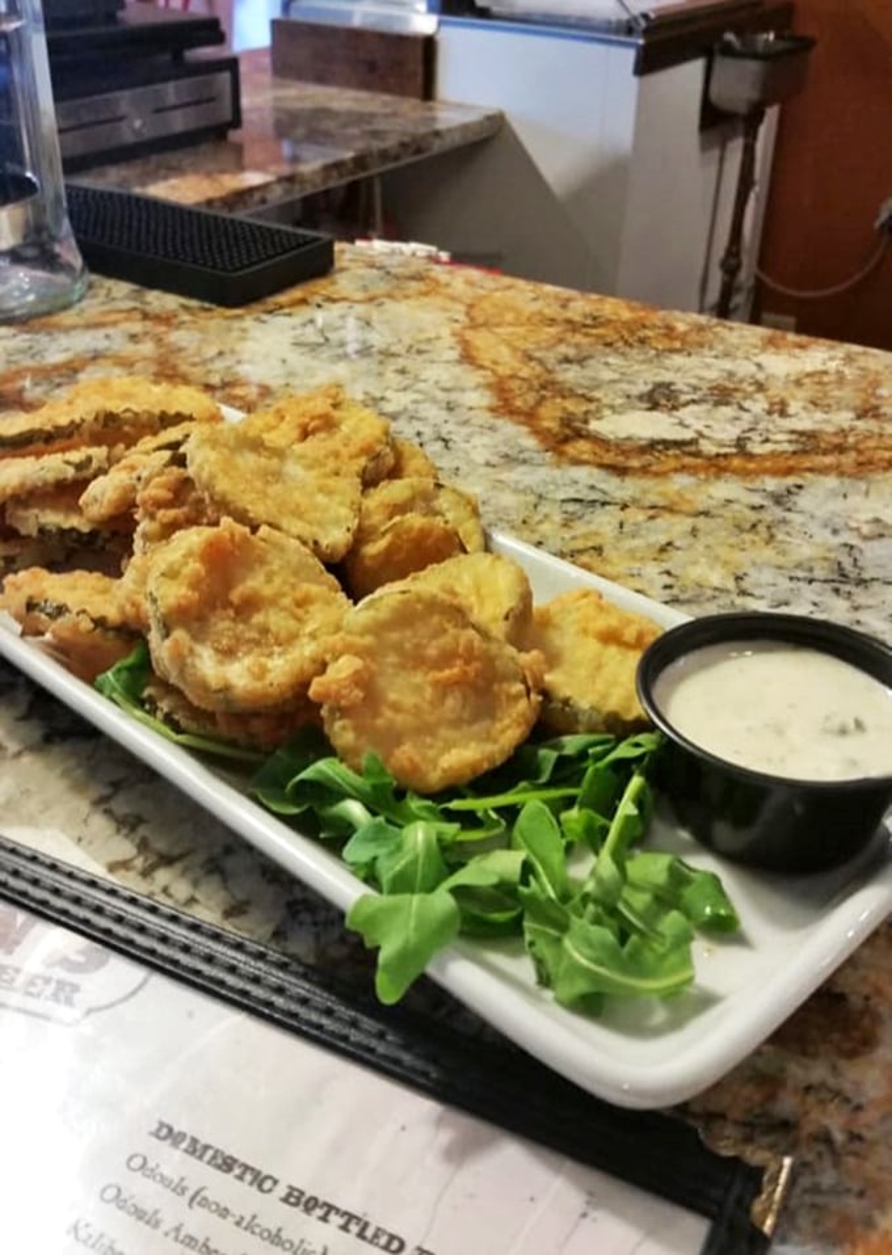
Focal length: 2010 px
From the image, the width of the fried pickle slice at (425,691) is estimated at five centimetres.
